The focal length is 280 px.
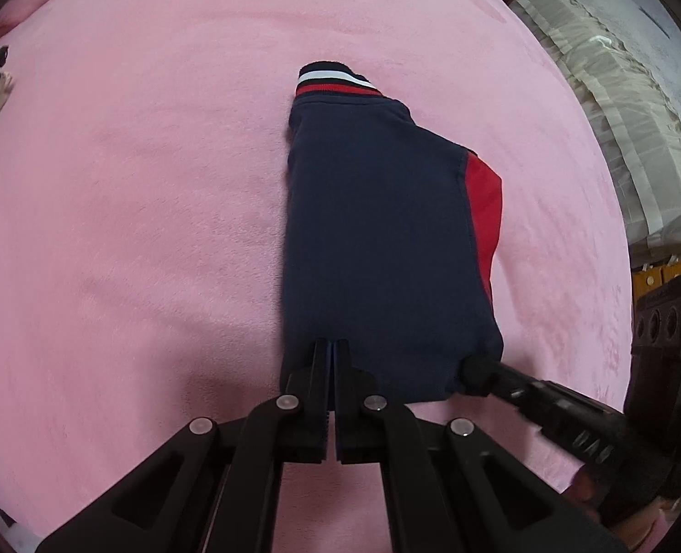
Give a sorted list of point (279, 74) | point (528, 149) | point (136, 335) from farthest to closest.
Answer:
point (528, 149), point (279, 74), point (136, 335)

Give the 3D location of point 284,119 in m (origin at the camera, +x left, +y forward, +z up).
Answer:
(0.050, 0.221, 0.141)

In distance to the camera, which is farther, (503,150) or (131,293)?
(503,150)

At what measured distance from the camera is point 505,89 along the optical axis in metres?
0.361

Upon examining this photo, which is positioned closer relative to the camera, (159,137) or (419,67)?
(159,137)

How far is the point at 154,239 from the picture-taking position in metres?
0.173

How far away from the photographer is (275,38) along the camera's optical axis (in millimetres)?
251

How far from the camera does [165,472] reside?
0.162 ft

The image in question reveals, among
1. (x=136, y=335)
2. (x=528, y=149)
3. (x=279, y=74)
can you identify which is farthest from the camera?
(x=528, y=149)

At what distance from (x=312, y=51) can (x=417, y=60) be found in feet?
0.514

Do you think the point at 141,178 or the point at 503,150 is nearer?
the point at 141,178

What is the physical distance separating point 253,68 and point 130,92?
14.5cm

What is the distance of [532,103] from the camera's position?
0.380 metres

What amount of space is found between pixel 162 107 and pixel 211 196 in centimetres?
13.4

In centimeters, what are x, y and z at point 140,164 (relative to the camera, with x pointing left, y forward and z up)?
(17.1, 18.2, 9.6)

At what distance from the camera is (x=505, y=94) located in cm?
35.4

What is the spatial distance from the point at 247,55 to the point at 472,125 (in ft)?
0.947

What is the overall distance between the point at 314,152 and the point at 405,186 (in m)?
0.068

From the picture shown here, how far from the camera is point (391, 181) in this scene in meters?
0.186

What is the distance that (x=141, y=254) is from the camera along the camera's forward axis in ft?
0.552

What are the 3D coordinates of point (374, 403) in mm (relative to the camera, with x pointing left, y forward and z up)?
(-11, 81, -40)

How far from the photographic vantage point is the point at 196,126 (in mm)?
202

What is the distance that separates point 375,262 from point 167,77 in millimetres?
300
